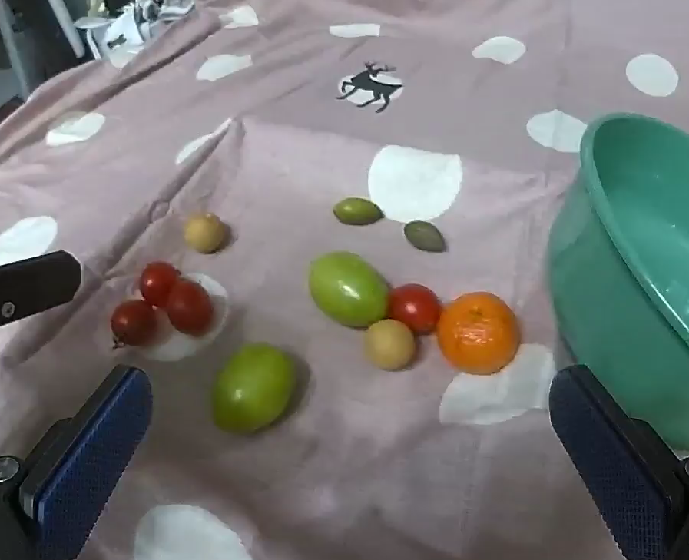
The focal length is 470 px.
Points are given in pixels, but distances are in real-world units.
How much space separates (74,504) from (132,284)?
0.803ft

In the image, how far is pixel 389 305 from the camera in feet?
0.880

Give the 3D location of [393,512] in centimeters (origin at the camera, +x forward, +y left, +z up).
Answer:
(19.3, -2.1, -10.5)

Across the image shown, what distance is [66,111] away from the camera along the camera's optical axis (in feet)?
1.488

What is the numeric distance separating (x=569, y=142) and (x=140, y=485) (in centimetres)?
42.8

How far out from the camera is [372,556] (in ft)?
0.562

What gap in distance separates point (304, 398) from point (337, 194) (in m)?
0.166

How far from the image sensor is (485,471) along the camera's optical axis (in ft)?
0.612

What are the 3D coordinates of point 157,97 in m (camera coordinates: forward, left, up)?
(0.476, 0.212, 0.200)

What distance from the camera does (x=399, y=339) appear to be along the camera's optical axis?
25.0cm

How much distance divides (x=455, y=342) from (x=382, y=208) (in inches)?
5.43

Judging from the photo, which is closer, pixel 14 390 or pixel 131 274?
pixel 14 390

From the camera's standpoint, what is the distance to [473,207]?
327 mm

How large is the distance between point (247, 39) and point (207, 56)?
0.064 m

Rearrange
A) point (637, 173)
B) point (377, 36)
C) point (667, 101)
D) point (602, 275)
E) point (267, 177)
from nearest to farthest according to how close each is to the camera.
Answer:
point (602, 275) < point (637, 173) < point (267, 177) < point (667, 101) < point (377, 36)

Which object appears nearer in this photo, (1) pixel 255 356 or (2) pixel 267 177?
(1) pixel 255 356

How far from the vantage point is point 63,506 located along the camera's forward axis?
6.6 cm

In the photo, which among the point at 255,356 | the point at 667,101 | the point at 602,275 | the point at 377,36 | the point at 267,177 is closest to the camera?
the point at 602,275

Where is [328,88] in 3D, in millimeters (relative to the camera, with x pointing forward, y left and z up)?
(465, 17, 198)

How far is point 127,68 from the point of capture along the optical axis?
514mm

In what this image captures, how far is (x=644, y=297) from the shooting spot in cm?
15.4

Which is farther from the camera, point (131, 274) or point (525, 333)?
point (131, 274)

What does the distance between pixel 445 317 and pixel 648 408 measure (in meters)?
0.116
